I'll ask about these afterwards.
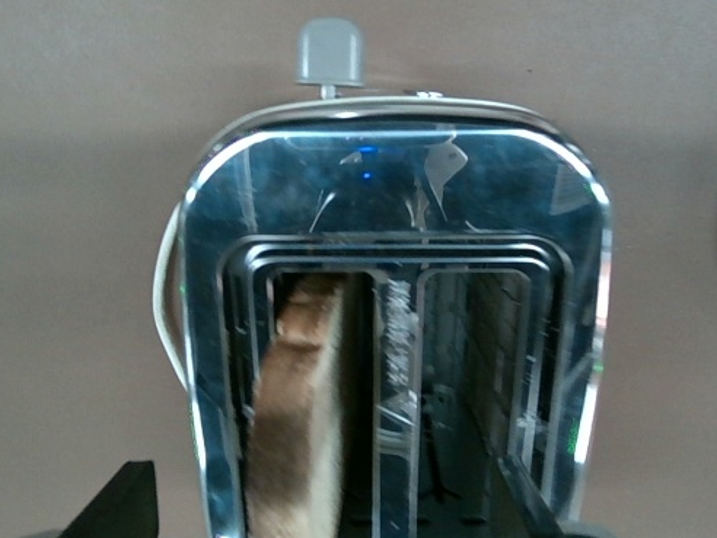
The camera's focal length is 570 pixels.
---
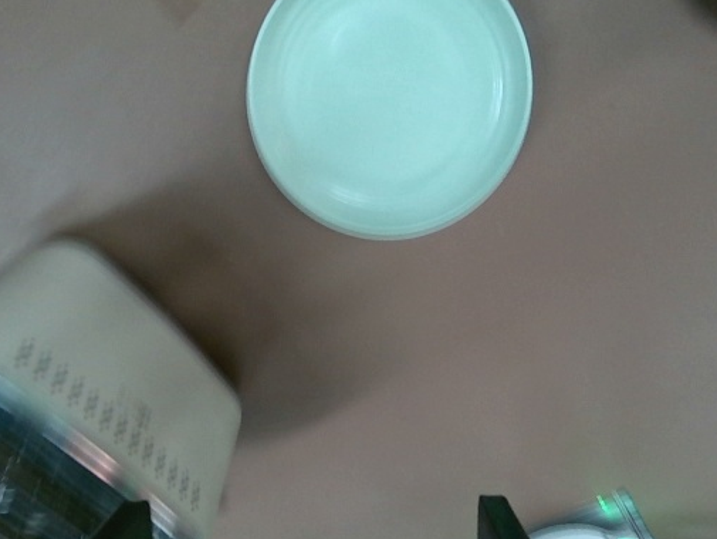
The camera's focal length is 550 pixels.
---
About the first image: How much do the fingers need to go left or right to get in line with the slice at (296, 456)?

left 0.4 inches

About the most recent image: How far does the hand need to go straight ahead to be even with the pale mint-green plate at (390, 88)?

9.9 inches

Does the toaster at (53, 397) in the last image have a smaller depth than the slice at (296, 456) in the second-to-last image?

no

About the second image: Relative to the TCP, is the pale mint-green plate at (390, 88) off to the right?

yes

